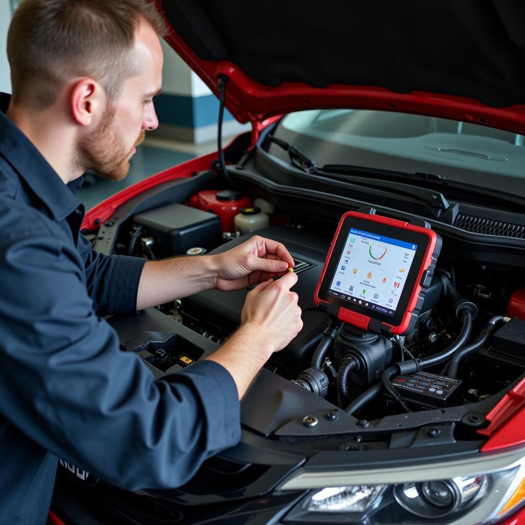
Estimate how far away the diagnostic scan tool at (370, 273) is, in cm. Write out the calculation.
Edge pixels: (397, 219), (360, 329)
Actual size parallel to the image plane ~ 24.2 cm
Apparent size = sqrt((397 - 360)**2 + (329 - 219)**2) = 116 px
Focal length ~ 580 px
Depth = focal length * actual size / apparent size = 580 * 24.2 / 116 = 121.0 cm
